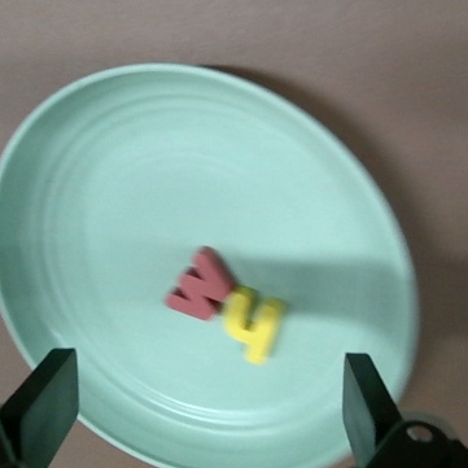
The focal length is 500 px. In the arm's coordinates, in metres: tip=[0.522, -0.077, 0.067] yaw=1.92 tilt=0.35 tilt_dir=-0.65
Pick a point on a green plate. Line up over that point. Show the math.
Green plate: at (148, 174)
Going straight down, the gripper lands at: (265, 286)
Error right in the image ~ -0.055 m
Error up in the image ~ 0.050 m
Image right, in the arm's axes = (cos(yaw), sin(yaw)) = (cos(1.92), sin(1.92)) = (-0.342, 0.940)
Image up, in the arm's axes = (-sin(yaw), cos(yaw)) = (-0.940, -0.342)
Move = error right * image right + error up * image up = -0.055 * (-0.342, 0.940) + 0.050 * (-0.940, -0.342) = (-0.028, -0.069) m
Target = tip + move = (0.522, -0.077) + (-0.028, -0.069) = (0.494, -0.146) m
Distance to move = sqrt((-0.028)**2 + (-0.069)**2) = 0.074 m
Already lined up (within 0.02 m)? 0.074 >= 0.02, so no
